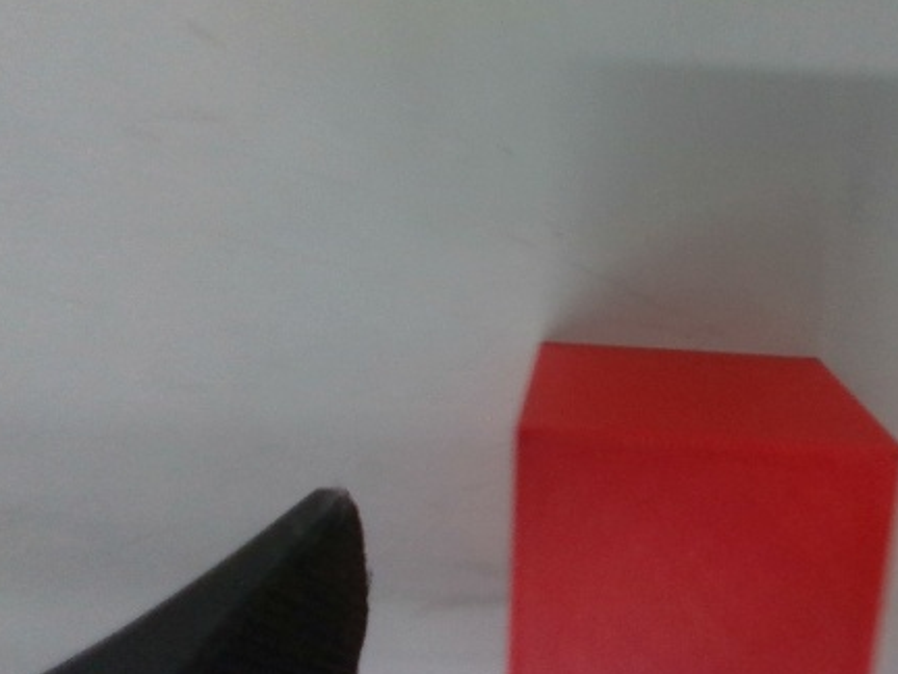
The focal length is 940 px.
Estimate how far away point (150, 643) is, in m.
0.08
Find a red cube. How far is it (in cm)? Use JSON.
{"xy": [707, 510], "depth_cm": 11.5}
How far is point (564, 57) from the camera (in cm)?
15.1
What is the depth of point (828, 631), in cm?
11.9
